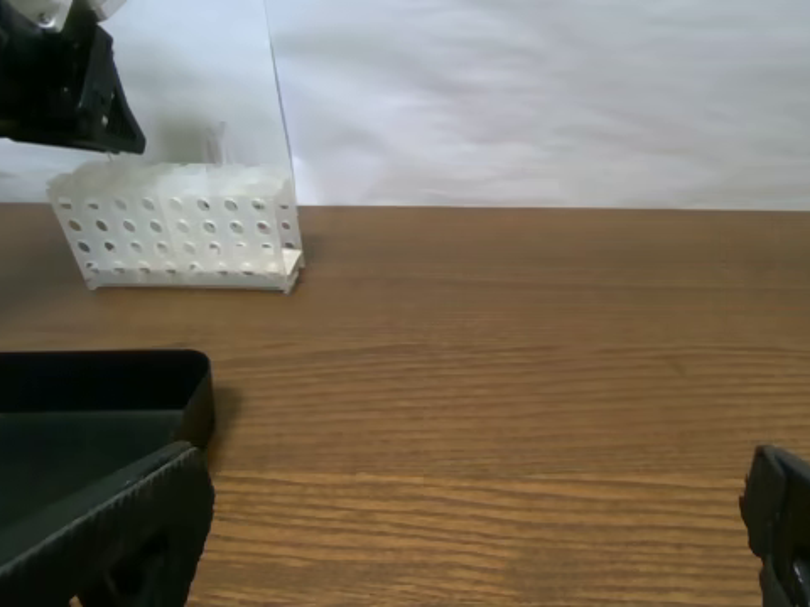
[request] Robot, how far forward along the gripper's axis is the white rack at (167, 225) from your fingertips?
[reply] Around 34.4 centimetres to go.
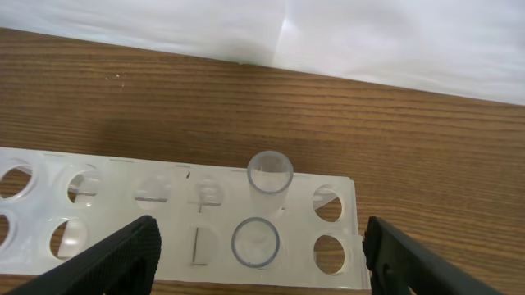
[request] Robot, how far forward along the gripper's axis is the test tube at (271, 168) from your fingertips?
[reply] Around 4.8 centimetres to go.
